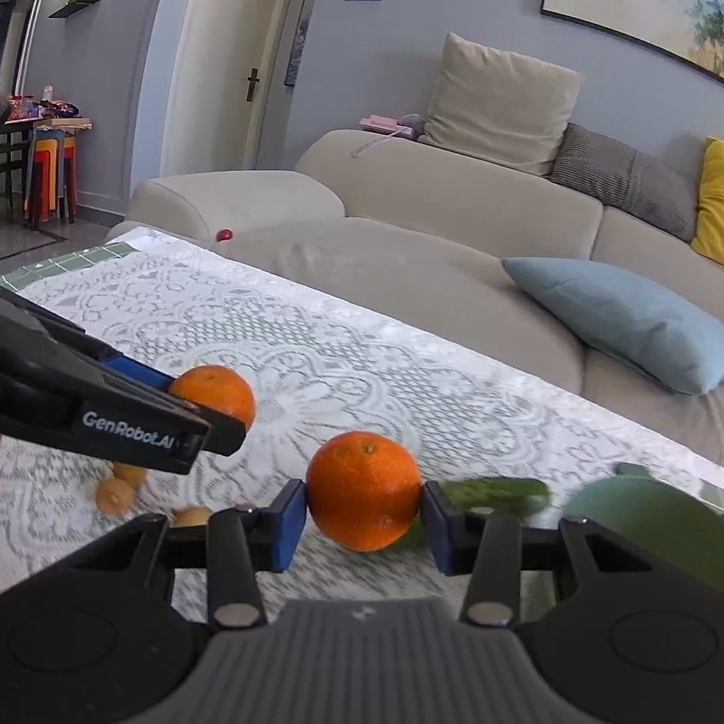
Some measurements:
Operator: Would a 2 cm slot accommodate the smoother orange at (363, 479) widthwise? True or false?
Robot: False.
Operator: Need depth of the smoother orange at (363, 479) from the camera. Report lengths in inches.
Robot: 5.3 in.
